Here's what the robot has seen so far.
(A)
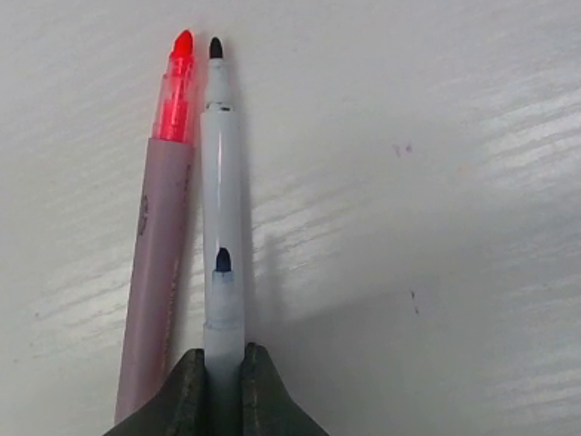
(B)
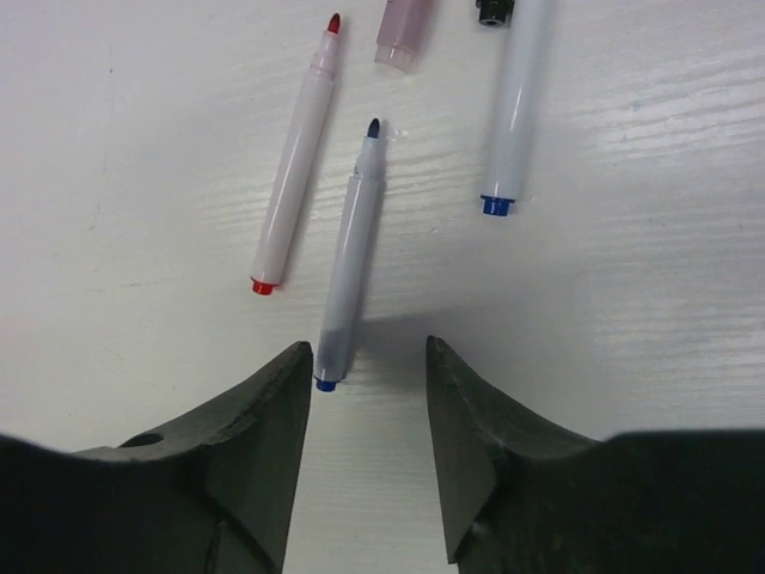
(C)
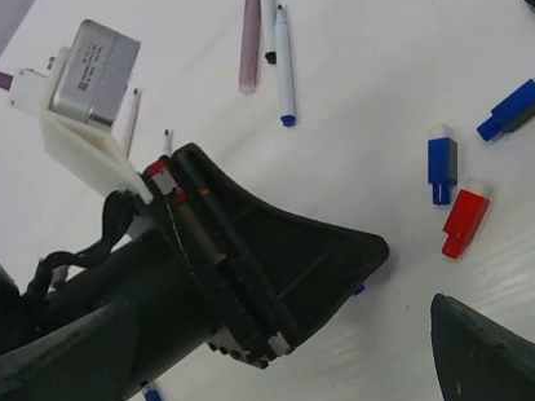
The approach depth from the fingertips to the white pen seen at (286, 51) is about 9 inches.
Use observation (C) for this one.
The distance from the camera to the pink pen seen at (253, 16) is 14 inches.
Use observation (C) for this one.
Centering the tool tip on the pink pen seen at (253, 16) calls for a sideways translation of 1 inch left.
